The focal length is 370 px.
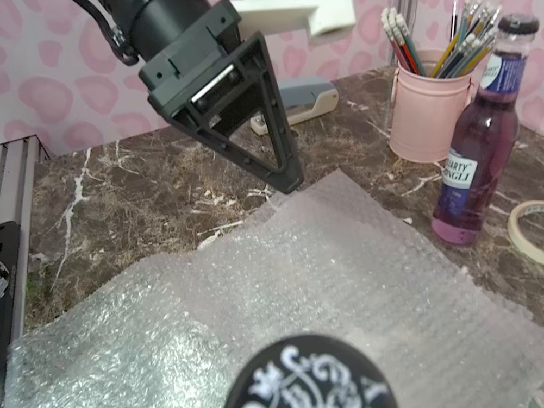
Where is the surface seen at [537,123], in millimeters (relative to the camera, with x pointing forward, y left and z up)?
(566, -437, 123)

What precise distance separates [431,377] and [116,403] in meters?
0.263

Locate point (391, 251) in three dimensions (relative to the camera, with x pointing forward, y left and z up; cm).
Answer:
(38.7, -13.2, -4.9)

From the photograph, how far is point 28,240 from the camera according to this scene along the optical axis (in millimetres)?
466

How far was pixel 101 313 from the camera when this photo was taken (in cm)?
37.4

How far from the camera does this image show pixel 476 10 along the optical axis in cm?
42.8

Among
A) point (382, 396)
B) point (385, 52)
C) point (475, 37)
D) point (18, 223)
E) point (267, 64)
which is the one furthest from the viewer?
point (385, 52)

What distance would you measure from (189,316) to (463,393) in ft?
0.816

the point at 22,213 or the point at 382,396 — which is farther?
the point at 22,213

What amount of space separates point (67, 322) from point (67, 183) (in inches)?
9.34

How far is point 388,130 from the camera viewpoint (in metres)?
0.570

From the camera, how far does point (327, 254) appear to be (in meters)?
0.398

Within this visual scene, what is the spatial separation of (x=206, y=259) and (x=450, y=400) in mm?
269

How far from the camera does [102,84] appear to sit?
0.647 metres

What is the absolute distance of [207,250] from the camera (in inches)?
16.56

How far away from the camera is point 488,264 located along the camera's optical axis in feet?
1.210

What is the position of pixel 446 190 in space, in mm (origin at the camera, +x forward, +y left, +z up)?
(361, -181, 13)

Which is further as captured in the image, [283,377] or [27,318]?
[27,318]

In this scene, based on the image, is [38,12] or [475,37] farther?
[38,12]

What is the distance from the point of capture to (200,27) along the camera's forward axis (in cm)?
20.7

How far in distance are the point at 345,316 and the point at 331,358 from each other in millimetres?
299

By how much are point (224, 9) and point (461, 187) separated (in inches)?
10.53

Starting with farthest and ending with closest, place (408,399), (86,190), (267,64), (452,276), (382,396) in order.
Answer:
1. (86,190)
2. (452,276)
3. (408,399)
4. (267,64)
5. (382,396)
